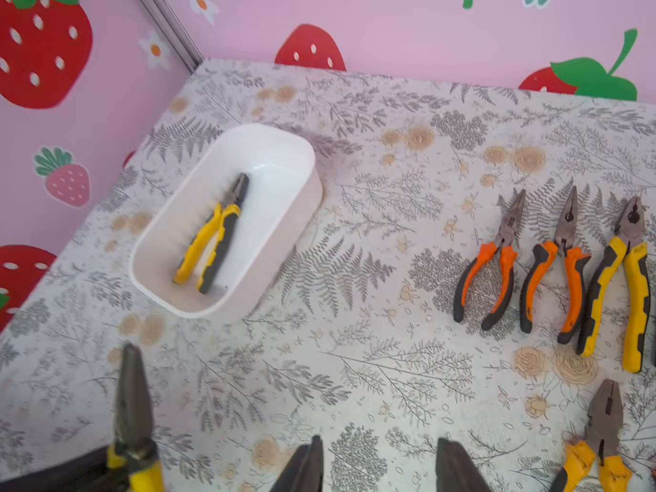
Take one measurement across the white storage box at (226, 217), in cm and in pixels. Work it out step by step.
Real size: about 16.8 cm
Edges: (178, 187), (286, 256)
Size in the image = sqrt((286 - 178)^2 + (256 - 187)^2) = 128 px
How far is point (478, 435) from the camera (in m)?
0.30
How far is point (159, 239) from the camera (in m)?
0.41
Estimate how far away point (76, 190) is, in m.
0.56
